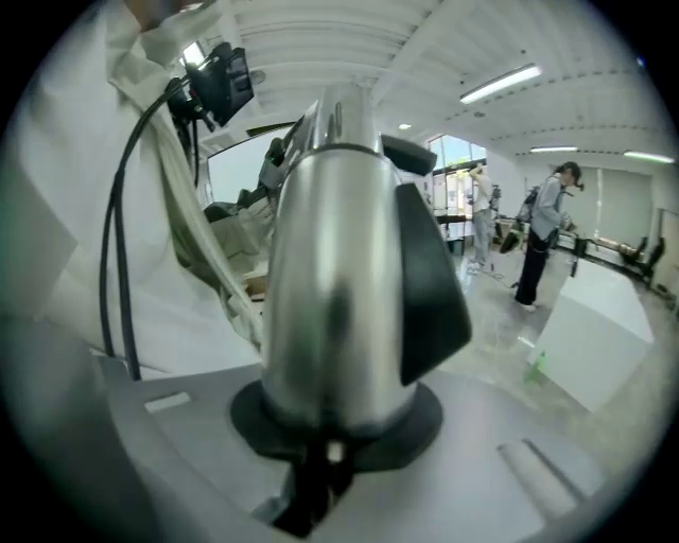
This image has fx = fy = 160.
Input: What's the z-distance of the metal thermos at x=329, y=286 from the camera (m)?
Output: It's 0.050 metres away.
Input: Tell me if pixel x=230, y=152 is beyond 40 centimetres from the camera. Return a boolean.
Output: True
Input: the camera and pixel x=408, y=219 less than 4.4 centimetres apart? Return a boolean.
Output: False
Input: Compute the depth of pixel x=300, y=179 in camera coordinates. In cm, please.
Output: Somewhere near 6.3 centimetres.
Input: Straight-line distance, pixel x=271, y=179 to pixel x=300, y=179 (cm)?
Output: Approximately 13.8 centimetres.
